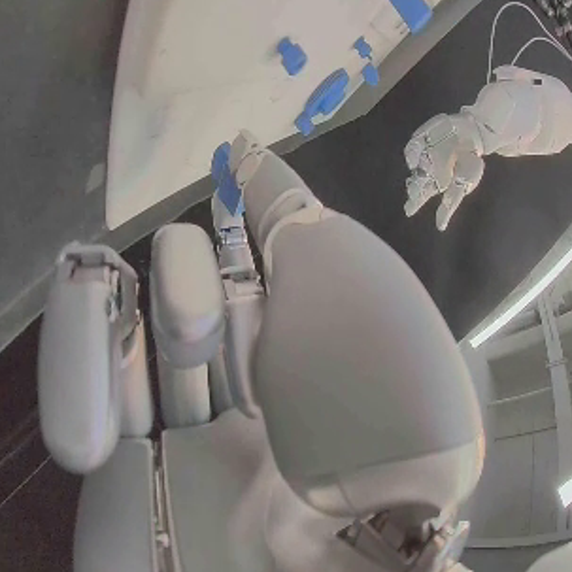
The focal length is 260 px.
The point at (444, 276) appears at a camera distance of 105.8 centimeters.
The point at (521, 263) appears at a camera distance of 93.2 centimeters.
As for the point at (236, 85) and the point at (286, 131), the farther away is the point at (286, 131).
